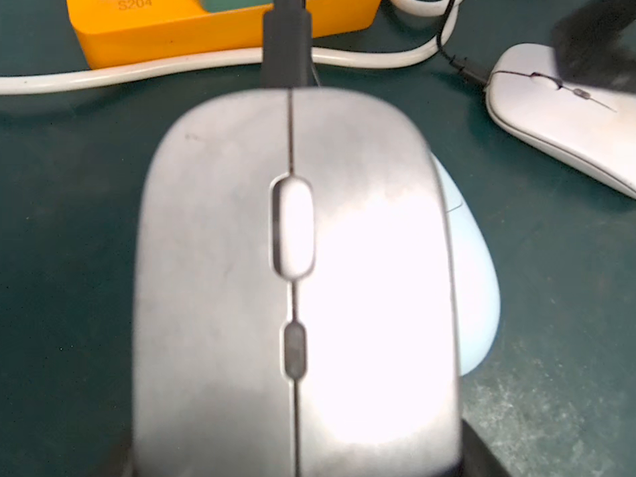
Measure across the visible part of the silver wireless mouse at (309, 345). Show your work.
True span ≈ 5.3 cm
Edge pixels: (134, 345), (455, 345)
Span in pixels = 455 - 134 = 321 px
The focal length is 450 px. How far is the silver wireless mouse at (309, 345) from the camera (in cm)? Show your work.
Distance from the camera = focal length × true span / span in pixels = 450 × 5.3 / 321 = 7.4 cm
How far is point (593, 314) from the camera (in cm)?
22.2
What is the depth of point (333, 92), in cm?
8.2
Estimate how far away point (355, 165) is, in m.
0.078
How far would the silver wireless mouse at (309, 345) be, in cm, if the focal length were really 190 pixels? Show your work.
Distance from the camera = focal length × true span / span in pixels = 190 × 5.3 / 321 = 3.1 cm
